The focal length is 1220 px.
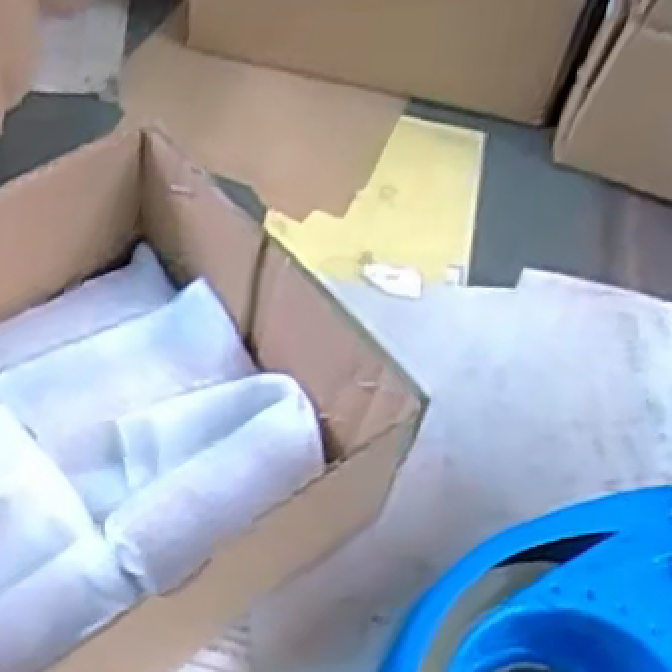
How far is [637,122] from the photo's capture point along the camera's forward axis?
553mm

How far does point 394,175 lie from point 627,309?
0.385ft

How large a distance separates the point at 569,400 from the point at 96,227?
0.665ft

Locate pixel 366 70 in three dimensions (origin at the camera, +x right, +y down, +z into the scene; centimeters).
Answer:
(1.5, -12.8, 58.4)

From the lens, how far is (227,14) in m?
0.576

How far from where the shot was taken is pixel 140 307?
0.470m

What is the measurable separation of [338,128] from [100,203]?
0.567ft

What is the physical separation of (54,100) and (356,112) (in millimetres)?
147

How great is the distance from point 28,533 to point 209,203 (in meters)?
0.135

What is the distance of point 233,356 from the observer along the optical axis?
0.460 m

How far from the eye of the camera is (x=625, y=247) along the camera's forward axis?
56.7 centimetres

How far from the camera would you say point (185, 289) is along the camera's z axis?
468 mm

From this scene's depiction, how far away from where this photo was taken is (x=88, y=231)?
45.0cm

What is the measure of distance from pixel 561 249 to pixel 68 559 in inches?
10.42

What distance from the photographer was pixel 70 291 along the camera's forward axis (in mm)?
471

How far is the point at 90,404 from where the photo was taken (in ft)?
1.446

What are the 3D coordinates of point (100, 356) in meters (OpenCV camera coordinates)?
(-0.087, 0.008, 0.449)

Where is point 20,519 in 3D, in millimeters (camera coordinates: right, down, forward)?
(-108, 63, 416)
